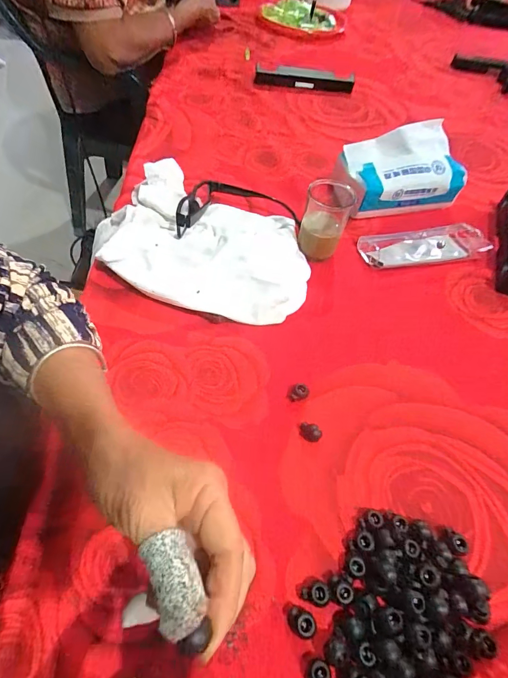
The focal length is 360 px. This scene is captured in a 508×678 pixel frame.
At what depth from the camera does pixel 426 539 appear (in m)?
0.274

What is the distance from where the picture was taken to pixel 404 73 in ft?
2.654

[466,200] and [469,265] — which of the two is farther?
[466,200]

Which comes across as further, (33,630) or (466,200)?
(466,200)

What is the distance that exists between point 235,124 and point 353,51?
16.60 inches

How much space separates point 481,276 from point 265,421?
329mm

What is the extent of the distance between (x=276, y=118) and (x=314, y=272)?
1.228 feet

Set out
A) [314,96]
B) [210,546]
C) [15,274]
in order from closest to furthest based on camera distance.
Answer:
[210,546] → [15,274] → [314,96]

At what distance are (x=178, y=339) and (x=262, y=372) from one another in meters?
0.091

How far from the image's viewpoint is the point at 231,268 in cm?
39.3

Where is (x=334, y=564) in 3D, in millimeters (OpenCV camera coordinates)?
(59, 167, 269)

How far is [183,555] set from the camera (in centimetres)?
17.6

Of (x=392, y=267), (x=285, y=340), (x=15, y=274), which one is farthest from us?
(x=392, y=267)

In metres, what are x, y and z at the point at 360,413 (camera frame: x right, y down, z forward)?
(0.098, 0.070, 0.340)

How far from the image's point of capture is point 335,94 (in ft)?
2.361

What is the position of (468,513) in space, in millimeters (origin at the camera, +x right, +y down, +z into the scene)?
(171, 140, 296)

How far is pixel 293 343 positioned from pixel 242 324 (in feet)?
0.187

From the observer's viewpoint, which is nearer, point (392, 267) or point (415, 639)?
point (415, 639)

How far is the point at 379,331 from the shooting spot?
0.399 meters

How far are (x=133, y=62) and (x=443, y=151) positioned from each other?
59.5 centimetres

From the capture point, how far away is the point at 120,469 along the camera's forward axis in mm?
200

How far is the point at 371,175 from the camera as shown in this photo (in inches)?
18.58

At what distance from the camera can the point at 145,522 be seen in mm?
184
